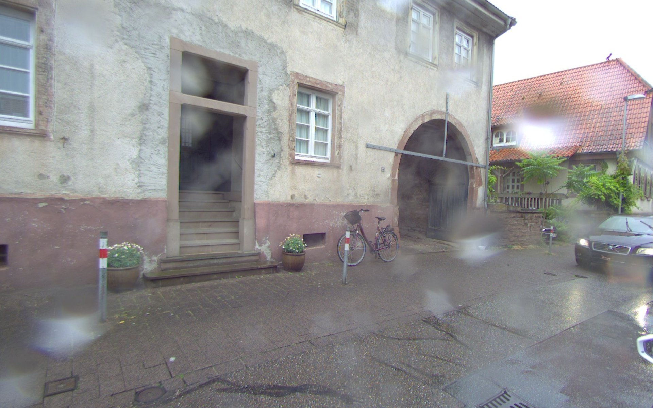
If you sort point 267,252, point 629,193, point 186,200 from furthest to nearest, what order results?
1. point 629,193
2. point 186,200
3. point 267,252

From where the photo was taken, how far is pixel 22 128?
167 inches

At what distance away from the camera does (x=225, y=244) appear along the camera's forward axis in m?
6.14

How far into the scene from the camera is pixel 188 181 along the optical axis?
7284 millimetres

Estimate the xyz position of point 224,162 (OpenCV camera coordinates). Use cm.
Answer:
(-239, -98, 767)

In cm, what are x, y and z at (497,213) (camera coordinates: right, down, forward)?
(585, 23, 1161)

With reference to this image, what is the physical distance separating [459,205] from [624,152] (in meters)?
11.1

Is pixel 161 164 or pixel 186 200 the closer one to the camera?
pixel 161 164

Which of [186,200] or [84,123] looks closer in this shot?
[84,123]

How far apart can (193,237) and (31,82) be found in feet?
9.95

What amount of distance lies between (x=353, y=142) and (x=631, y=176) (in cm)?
1869

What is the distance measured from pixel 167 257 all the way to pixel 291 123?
3.27 meters

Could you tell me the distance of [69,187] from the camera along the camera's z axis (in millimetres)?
4538

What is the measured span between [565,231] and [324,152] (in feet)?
43.8

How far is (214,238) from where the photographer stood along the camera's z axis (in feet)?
20.2

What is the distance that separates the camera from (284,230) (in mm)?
6570

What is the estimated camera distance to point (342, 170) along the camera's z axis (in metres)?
7.48

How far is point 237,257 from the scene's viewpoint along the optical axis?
5.98 metres

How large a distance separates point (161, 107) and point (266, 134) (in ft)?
6.01

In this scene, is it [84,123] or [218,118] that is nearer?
[84,123]

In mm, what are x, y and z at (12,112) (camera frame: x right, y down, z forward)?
(-4405, -1252, 4653)

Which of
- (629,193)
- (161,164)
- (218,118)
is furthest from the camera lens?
(629,193)

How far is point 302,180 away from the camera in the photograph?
22.5 feet
